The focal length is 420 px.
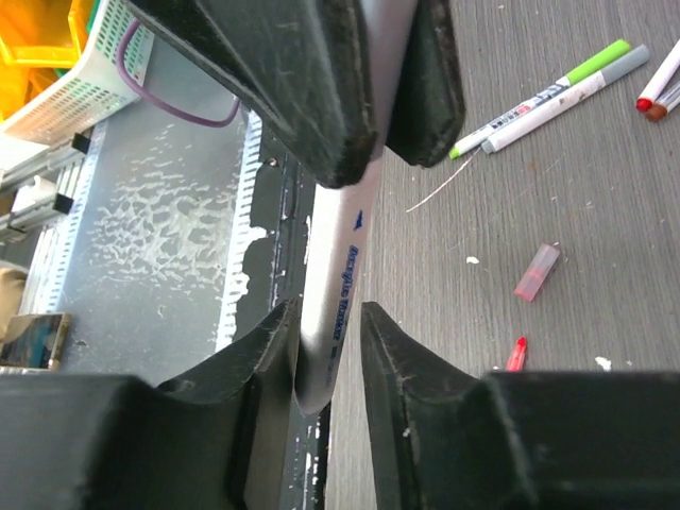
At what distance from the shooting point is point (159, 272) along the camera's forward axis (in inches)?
19.62

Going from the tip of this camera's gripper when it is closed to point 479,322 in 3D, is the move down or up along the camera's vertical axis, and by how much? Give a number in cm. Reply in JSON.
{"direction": "down", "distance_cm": 2.7}

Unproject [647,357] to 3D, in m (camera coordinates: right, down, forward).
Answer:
(0.182, 0.057, 0.240)

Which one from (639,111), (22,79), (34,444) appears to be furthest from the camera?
(22,79)

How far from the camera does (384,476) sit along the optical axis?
8.0 centimetres

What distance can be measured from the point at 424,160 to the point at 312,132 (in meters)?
0.021

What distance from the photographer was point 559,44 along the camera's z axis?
0.329 meters

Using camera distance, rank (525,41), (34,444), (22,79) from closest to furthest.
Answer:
(34,444), (525,41), (22,79)

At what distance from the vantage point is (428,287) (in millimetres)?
323

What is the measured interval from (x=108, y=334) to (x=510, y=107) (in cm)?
50.7

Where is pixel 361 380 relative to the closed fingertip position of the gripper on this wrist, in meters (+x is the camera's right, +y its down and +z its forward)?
(0.024, 0.077, 0.178)

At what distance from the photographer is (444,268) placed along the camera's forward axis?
0.321m

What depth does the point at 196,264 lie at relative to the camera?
47.0 centimetres

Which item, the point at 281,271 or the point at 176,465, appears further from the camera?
the point at 281,271

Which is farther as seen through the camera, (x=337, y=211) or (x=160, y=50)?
(x=160, y=50)

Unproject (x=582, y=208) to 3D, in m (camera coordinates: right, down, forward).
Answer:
(0.170, -0.035, 0.283)

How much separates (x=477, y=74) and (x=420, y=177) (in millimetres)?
104

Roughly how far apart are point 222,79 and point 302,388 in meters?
0.083

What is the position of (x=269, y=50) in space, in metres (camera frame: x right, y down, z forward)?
(-0.012, -0.038, 0.075)

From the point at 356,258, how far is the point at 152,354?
1.420 feet

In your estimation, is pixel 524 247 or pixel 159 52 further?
pixel 159 52

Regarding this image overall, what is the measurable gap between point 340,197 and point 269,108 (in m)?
0.022

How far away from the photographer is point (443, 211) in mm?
336

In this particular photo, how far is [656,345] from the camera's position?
24.0cm

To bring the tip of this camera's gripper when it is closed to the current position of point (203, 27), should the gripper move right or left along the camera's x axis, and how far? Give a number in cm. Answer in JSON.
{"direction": "left", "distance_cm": 2.7}

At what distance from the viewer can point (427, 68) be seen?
6.8 cm

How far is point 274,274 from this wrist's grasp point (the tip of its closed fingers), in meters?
0.261
